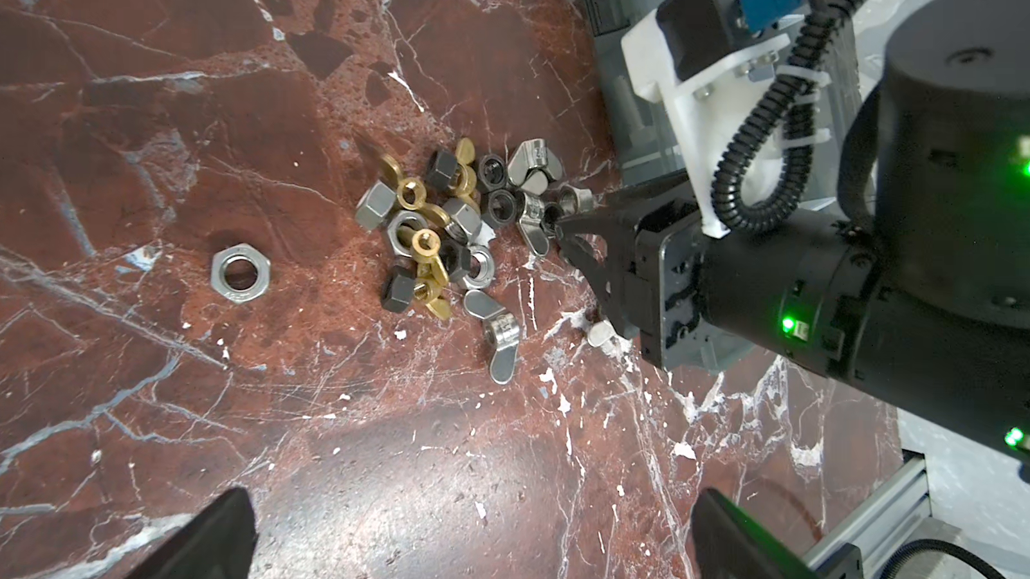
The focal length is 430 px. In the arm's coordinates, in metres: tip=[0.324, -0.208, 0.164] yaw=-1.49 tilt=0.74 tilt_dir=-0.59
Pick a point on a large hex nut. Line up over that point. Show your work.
Large hex nut: pixel (242, 253)
Spot straight below the gripper: (334, 397)
Offset right in the picture ≈ -0.045 m
Offset up in the picture ≈ 0.067 m
Picture right, in the arm's axes = (cos(yaw), sin(yaw)) = (cos(-1.49), sin(-1.49)) = (0.081, -0.997)
Picture up, in the arm's axes = (-sin(yaw), cos(yaw)) = (0.997, 0.081)
Move = offset right × picture right + offset up × picture up = -0.045 × (0.081, -0.997) + 0.067 × (0.997, 0.081) = (0.063, 0.050) m
New position = tip + move = (0.324, -0.208) + (0.063, 0.050) = (0.387, -0.158) m
Distance to move = √(0.063² + 0.050²) = 0.080 m
Already lined up (within 0.02 m)? 0.080 ≥ 0.02, so no
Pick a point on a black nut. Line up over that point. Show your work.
Black nut: pixel (400, 285)
Spot straight below the gripper: (334, 397)
Offset right in the picture ≈ 0.027 m
Offset up in the picture ≈ 0.054 m
Picture right, in the arm's axes = (cos(yaw), sin(yaw)) = (cos(-1.49), sin(-1.49)) = (0.081, -0.997)
Picture up, in the arm's axes = (-sin(yaw), cos(yaw)) = (0.997, 0.081)
Move = offset right × picture right + offset up × picture up = 0.027 × (0.081, -0.997) + 0.054 × (0.997, 0.081) = (0.056, -0.023) m
New position = tip + move = (0.324, -0.208) + (0.056, -0.023) = (0.380, -0.231) m
Distance to move = √(0.056² + (-0.023)²) = 0.061 m
Already lined up (within 0.02 m)? 0.061 ≥ 0.02, so no
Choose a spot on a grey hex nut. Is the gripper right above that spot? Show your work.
Grey hex nut: pixel (374, 204)
Spot straight below the gripper: (334, 397)
Offset right in the picture ≈ 0.012 m
Offset up in the picture ≈ 0.091 m
Picture right, in the arm's axes = (cos(yaw), sin(yaw)) = (cos(-1.49), sin(-1.49)) = (0.081, -0.997)
Picture up, in the arm's axes = (-sin(yaw), cos(yaw)) = (0.997, 0.081)
Move = offset right × picture right + offset up × picture up = 0.012 × (0.081, -0.997) + 0.091 × (0.997, 0.081) = (0.092, -0.005) m
New position = tip + move = (0.324, -0.208) + (0.092, -0.005) = (0.416, -0.213) m
Distance to move = √(0.092² + (-0.005)²) = 0.092 m
Lined up (within 0.02 m)? 0.092 ≥ 0.02, so no
